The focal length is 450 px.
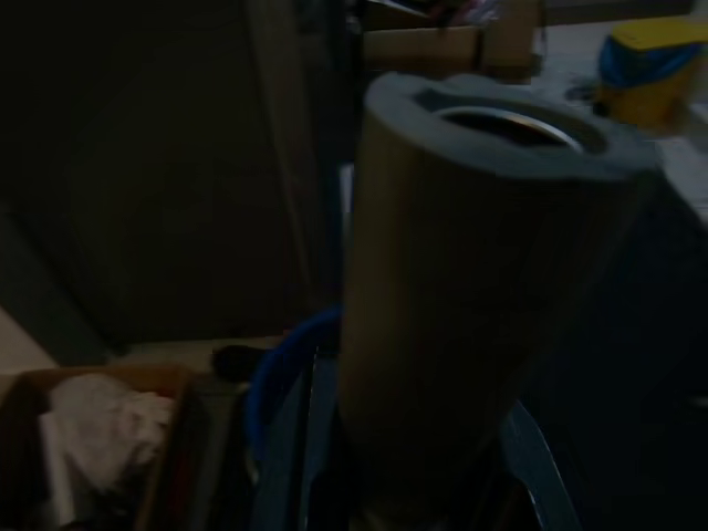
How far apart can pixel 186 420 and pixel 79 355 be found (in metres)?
0.335

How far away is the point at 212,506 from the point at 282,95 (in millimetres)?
668

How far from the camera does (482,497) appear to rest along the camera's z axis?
0.070 m

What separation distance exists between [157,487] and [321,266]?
0.429m

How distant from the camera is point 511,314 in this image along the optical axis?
0.056 meters

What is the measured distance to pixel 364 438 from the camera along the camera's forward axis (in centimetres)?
6.8

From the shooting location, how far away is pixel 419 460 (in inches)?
2.58

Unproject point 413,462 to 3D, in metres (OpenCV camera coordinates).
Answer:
(0.008, 0.029, 0.066)

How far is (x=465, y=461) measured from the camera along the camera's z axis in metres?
0.067

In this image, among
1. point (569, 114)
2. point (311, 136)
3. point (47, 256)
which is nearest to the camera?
point (569, 114)

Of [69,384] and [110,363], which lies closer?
[69,384]

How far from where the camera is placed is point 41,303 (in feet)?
2.710

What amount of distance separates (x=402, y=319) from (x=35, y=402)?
95.4 cm

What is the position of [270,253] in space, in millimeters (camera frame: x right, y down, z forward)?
(-153, -19, 807)

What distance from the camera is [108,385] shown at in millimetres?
780

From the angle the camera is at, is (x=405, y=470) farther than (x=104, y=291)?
No

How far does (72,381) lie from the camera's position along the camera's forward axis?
2.516 ft

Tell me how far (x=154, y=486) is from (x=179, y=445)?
0.102 metres

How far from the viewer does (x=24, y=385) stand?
0.771 metres

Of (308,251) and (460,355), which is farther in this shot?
(308,251)

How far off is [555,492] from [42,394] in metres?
0.954

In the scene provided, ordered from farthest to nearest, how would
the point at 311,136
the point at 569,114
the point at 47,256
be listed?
the point at 47,256 → the point at 311,136 → the point at 569,114

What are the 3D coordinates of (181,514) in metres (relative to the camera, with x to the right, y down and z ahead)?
(-0.280, 0.404, 0.721)
